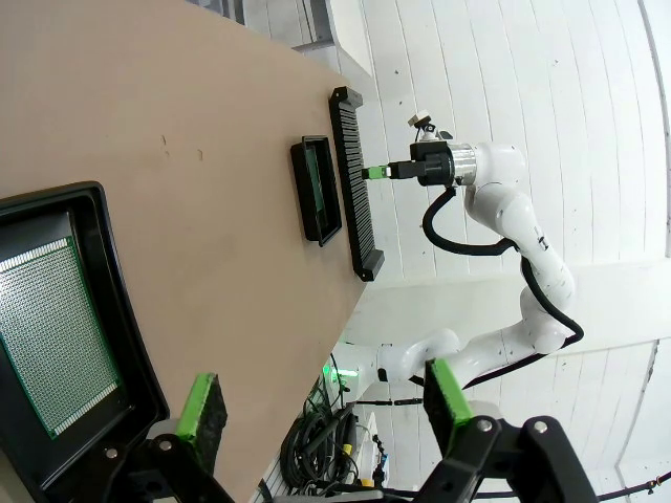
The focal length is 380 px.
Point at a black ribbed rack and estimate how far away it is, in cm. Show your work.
Pixel: (346, 100)
Edge pixels: (343, 87), (370, 280)
Apparent size = sqrt((370 - 343)^2 + (280 - 87)^2) = 195 px
Actual size ≈ 47.7 cm
Distance from the camera = focal length * actual size / apparent size = 380 * 47.7 / 195 = 93.0 cm
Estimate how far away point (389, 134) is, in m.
1.990
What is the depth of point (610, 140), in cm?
165.8
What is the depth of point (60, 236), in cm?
21.2
